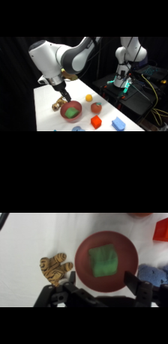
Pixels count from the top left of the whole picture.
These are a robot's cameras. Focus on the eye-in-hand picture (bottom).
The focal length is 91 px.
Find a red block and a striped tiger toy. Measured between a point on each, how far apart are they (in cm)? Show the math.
Red block: at (161, 229), depth ≈ 26.4 cm
Striped tiger toy: at (55, 267), depth ≈ 29.1 cm
Difference in the image plane ≈ 33.5 cm
Depth difference = 29.1 − 26.4 = 2.7 cm
Total distance = √(difference in the image plane² + depth difference²) = √(33.5² + 2.7²) = 33.6 cm
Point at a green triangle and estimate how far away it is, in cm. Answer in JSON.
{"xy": [103, 261], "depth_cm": 26.6}
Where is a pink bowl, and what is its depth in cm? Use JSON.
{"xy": [84, 252], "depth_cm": 28.6}
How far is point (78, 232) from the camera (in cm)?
30.6
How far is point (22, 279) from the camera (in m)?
0.342
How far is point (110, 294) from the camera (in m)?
0.332
